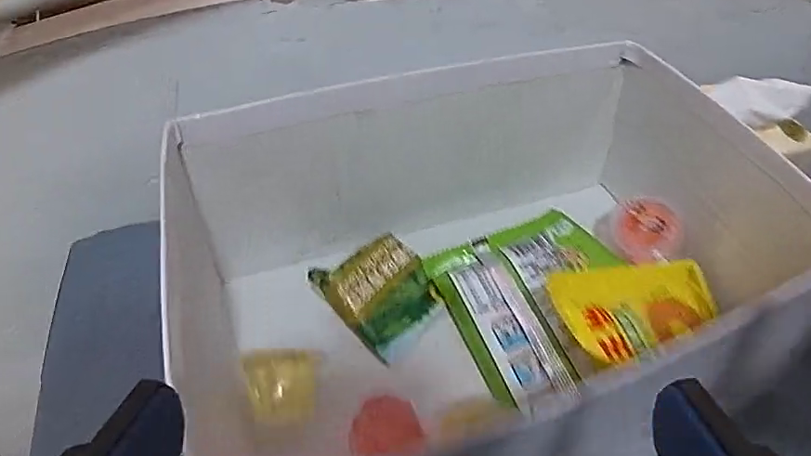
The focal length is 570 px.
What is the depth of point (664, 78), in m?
0.321
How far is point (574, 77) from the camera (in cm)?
34.1
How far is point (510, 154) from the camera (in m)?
0.359
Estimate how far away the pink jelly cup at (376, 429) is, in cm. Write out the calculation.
Physical size: about 3.5 cm
Edge pixels: (348, 437), (419, 418)
Apparent size = sqrt((419 - 348)^2 + (437 - 418)^2) = 73 px
Depth = focal length * physical size / apparent size = 570 * 3.5 / 73 = 27.3 cm
